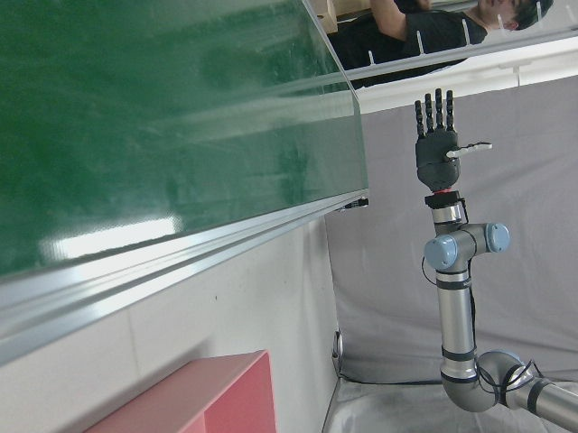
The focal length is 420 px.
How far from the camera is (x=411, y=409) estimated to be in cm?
135.1

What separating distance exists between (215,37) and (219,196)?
90mm

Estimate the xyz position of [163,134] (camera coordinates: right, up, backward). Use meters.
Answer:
(-0.051, 0.033, -0.169)

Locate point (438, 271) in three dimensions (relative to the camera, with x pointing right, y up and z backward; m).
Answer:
(0.366, -0.136, -1.031)

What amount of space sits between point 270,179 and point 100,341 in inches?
9.74

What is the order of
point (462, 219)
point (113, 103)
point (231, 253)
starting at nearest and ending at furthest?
point (113, 103) < point (231, 253) < point (462, 219)

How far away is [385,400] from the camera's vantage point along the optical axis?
4.555 feet

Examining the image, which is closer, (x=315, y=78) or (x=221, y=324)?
(x=315, y=78)

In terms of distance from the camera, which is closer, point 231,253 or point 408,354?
point 231,253

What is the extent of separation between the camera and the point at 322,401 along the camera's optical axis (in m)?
1.24

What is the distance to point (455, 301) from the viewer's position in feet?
3.35

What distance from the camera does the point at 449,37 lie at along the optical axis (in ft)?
5.19

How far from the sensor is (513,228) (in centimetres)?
142.4

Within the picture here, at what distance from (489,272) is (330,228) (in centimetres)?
57.5

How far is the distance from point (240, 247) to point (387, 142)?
1.35m

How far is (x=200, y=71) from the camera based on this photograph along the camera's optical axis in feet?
0.68

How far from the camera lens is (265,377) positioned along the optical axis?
1.822 feet

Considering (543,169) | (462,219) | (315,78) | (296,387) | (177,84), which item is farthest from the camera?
(543,169)

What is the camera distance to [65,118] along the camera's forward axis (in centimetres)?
11.8

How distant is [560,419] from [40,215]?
3.954 ft

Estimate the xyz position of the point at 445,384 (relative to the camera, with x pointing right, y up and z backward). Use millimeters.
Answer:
(398, -433, -1068)

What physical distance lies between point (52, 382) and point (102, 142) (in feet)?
1.00

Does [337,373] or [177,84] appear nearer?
[177,84]
